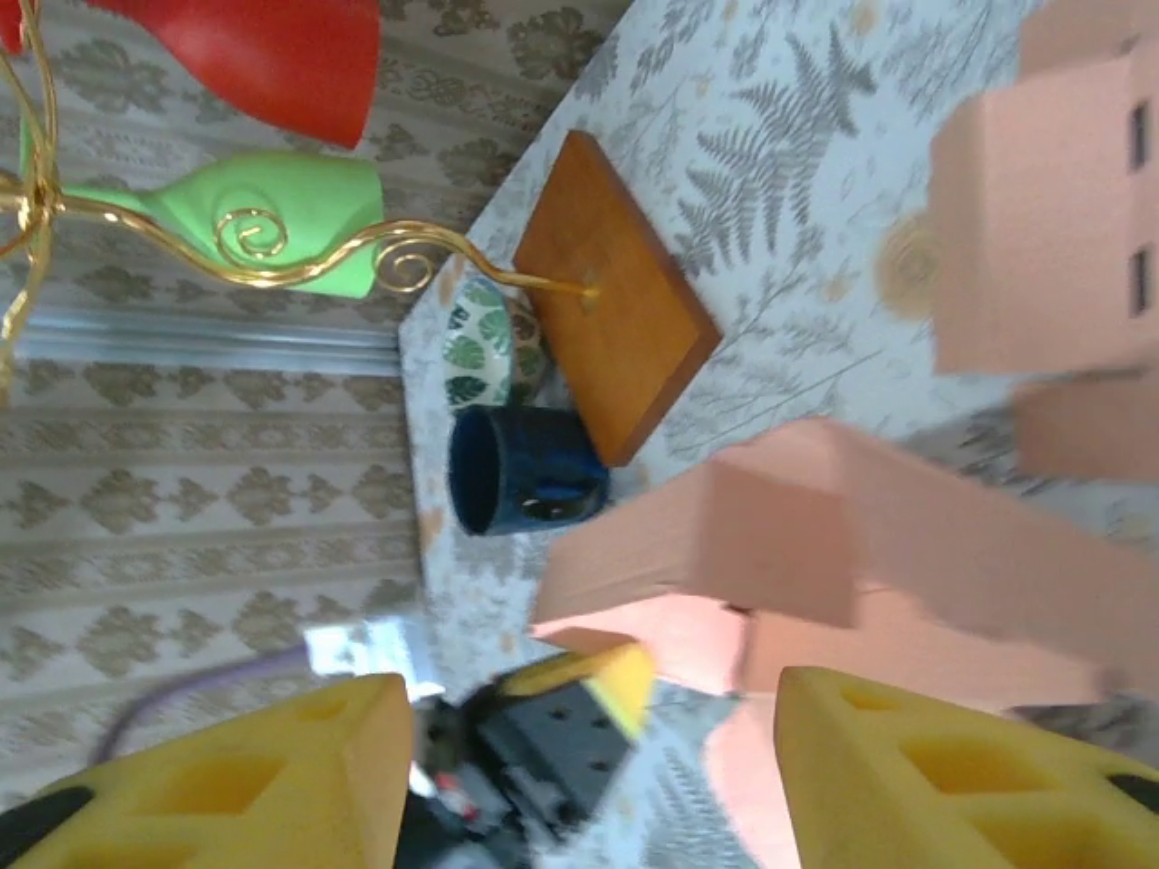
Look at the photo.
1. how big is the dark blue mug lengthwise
116 mm.
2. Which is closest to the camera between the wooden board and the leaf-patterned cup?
The wooden board.
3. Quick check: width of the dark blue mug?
80 mm.
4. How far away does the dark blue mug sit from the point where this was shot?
442 mm.
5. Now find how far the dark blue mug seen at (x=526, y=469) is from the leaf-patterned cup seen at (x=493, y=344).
186 mm.
